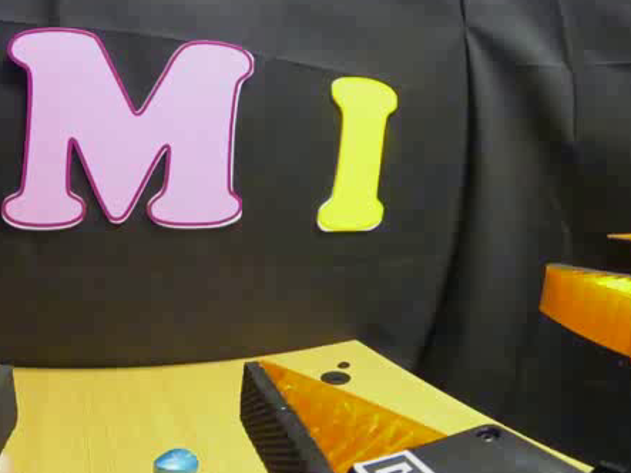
0.06 metres: is the point at [315, 459] farther than that from the camera? yes
How far away does the point at [188, 341] sit from the point where this was shot? (Unit: metres) Roughly is fine. 0.78 metres
Quick one: depth of the point at [435, 262]? (Unit: metres) Roughly is fine. 1.06 metres
Distance of the point at [490, 211] from the lens? (Unit: metres) Roughly is fine. 1.05 metres
Check whether the distance from the camera to the point at [298, 445] is below 0.05 metres. no
